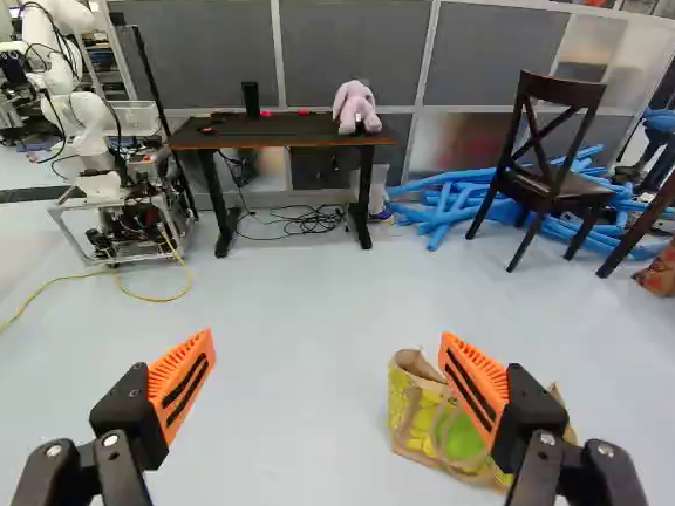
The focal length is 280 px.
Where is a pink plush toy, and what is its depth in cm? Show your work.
Position in the image: (355, 106)
Endpoints: (355, 79), (357, 130)
Span in pixels = sqrt((357 - 355)^2 + (130 - 79)^2) = 51 px
Physical span: about 24.2 cm
Distance from the camera = focal length * physical span / span in pixels = 280 * 24.2 / 51 = 132.9 cm
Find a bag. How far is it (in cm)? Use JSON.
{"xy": [414, 421], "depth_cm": 84.0}
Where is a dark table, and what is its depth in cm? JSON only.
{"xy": [270, 134], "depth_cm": 134.5}
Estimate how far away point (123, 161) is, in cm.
133.8
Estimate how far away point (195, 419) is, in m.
0.96
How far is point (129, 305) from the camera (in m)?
1.36
